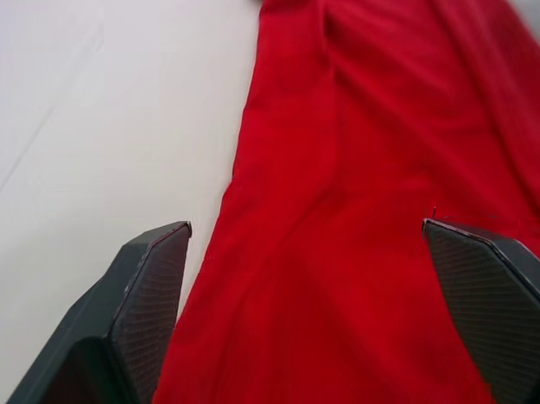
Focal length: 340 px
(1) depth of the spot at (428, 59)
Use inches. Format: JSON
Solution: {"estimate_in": 9.0}
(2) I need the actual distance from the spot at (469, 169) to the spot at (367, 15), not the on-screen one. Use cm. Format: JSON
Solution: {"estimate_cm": 14.4}
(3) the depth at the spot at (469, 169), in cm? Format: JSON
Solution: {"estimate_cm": 18.4}
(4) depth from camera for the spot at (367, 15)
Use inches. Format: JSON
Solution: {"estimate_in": 9.9}
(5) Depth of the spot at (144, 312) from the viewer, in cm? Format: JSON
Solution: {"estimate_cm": 6.6}
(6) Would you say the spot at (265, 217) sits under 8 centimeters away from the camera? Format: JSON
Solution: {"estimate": false}
